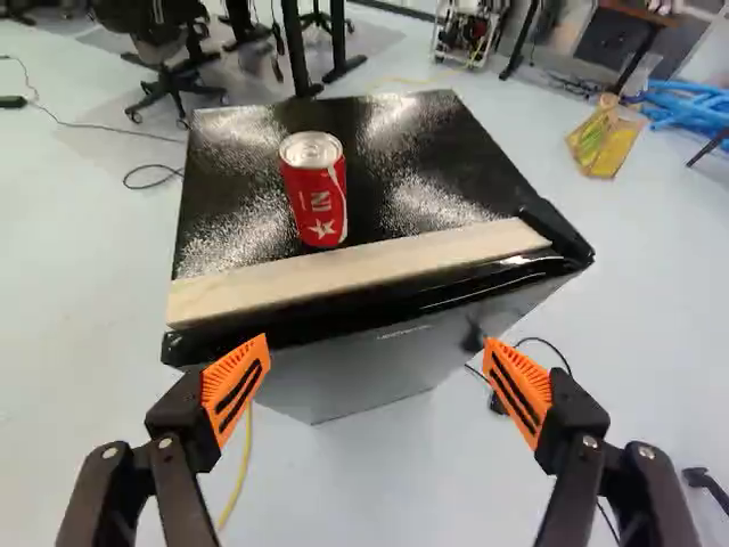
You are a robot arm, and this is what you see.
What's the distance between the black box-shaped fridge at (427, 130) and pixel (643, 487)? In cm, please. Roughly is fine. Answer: Approximately 48 cm
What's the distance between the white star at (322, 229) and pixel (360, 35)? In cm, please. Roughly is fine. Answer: Approximately 344 cm
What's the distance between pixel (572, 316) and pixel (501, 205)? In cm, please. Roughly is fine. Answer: Approximately 114 cm
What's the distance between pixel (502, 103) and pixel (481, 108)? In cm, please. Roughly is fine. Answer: Approximately 23 cm
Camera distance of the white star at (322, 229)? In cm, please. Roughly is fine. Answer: Approximately 29 cm
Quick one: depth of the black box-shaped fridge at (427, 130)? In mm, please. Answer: Approximately 448 mm
